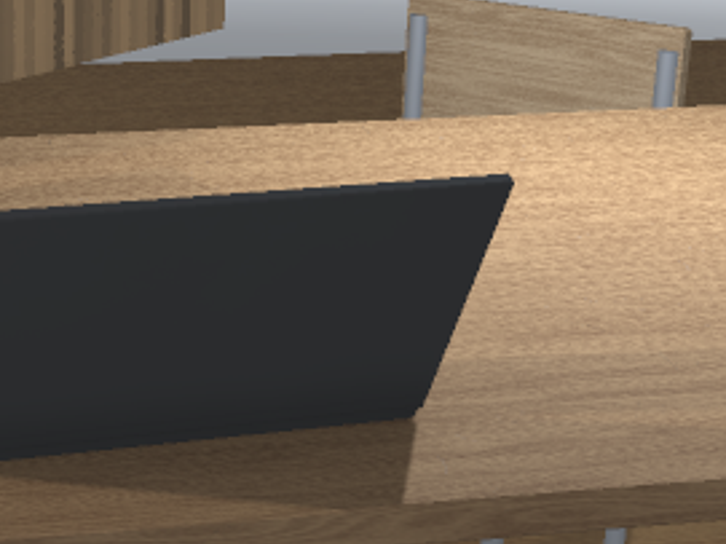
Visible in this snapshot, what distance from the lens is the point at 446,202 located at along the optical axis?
40.70 inches

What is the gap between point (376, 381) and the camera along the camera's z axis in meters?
1.141

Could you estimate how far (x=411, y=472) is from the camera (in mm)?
1103

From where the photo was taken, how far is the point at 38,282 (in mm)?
974

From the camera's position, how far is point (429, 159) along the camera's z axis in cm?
178.0

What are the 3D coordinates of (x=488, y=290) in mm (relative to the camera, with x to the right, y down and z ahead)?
(94, 14, 1424)

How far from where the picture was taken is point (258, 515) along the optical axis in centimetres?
103.5

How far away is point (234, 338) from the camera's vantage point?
1065mm

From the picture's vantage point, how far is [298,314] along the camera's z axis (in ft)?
3.500

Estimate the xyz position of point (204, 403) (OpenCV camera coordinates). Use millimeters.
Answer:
(-94, 79, 1102)

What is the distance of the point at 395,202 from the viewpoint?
3.346 feet
